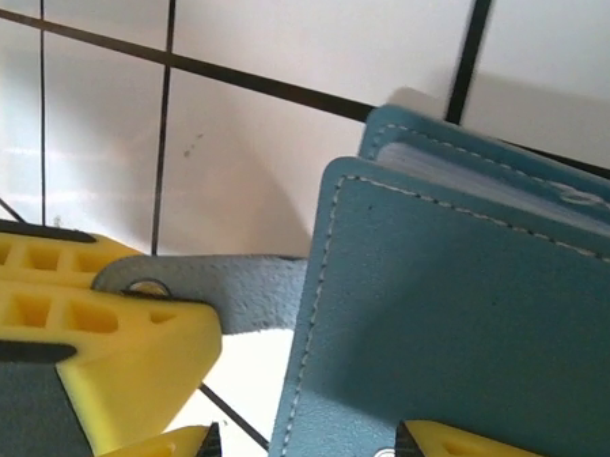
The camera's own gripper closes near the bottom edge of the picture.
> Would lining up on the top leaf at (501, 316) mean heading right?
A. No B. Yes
B.
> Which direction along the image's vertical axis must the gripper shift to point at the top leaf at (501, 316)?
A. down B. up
B.
